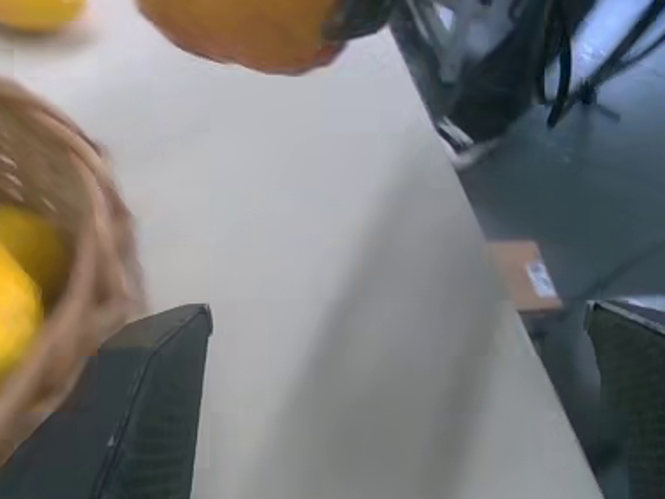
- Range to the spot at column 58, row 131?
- about 25.0 cm
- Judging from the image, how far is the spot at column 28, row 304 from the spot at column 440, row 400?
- about 16.6 cm
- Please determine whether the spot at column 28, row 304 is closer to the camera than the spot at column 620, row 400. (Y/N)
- N
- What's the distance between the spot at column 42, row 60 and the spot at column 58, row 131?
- about 21.0 cm
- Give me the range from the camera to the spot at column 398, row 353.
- about 30.3 cm
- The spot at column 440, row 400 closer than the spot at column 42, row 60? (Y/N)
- Y
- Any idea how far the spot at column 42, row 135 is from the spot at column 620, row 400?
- about 22.8 cm
